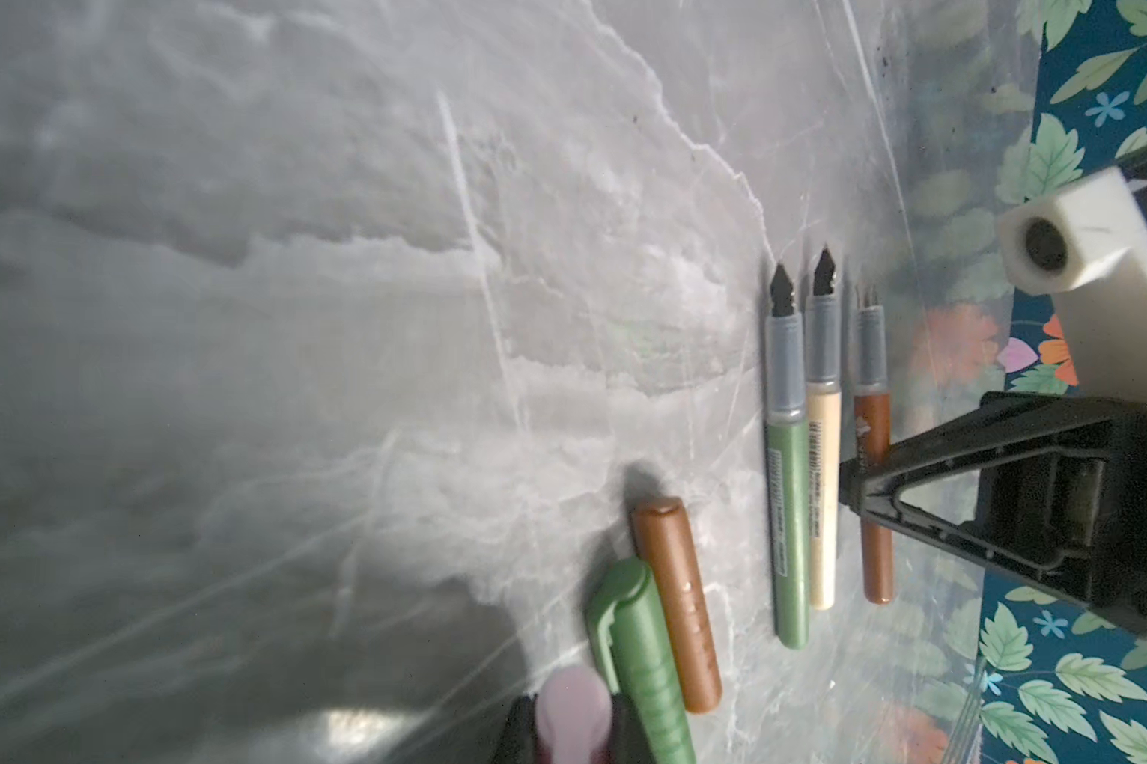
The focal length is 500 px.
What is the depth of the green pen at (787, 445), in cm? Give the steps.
Real size ≈ 12.1 cm
Edges: (780, 264), (795, 648)
Size in the image = √((795 − 780)² + (648 − 264)²) = 384 px
Depth = focal length × real size / size in the image = 500 × 12.1 / 384 = 15.8 cm
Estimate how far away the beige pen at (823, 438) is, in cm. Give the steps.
Real size ≈ 11.9 cm
Edges: (821, 252), (825, 609)
Size in the image = √((825 − 821)² + (609 − 252)²) = 357 px
Depth = focal length × real size / size in the image = 500 × 11.9 / 357 = 16.7 cm
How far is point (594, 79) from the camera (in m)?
0.097
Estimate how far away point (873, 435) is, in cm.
19.7
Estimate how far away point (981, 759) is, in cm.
63.7
